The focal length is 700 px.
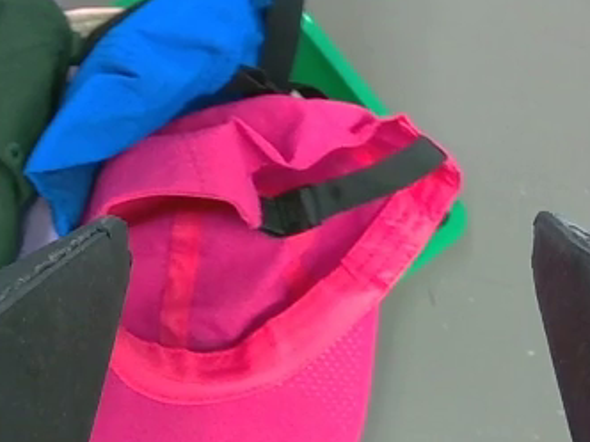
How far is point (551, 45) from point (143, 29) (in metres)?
0.396

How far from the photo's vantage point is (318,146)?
0.338 m

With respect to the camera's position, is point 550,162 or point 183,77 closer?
point 183,77

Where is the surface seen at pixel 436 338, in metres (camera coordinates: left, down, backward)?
(-0.092, 0.075, -0.460)

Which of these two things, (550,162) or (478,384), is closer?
(478,384)

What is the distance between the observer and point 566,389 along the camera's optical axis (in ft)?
0.427

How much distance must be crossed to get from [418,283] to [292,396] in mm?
139

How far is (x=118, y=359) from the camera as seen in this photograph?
0.314 metres

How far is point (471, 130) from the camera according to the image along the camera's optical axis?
512 millimetres

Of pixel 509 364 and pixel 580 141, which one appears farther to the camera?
pixel 580 141

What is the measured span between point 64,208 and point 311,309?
156 mm

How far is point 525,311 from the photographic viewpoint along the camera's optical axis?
18.69 inches

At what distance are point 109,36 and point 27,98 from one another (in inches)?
1.53

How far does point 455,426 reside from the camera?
0.445 metres

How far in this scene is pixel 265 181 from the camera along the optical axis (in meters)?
0.350

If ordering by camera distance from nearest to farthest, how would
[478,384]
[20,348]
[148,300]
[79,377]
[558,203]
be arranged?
1. [20,348]
2. [79,377]
3. [148,300]
4. [478,384]
5. [558,203]

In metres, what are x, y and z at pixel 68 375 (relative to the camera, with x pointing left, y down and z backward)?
(0.037, 0.025, -0.120)

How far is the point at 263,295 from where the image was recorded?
1.238 feet

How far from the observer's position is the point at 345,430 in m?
0.376

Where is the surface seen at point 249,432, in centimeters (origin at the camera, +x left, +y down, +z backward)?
(2.2, 10.4, -36.1)

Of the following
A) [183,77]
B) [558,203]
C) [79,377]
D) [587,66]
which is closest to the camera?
[79,377]

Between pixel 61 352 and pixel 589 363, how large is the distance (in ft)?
0.286

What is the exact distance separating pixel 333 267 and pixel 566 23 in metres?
0.324
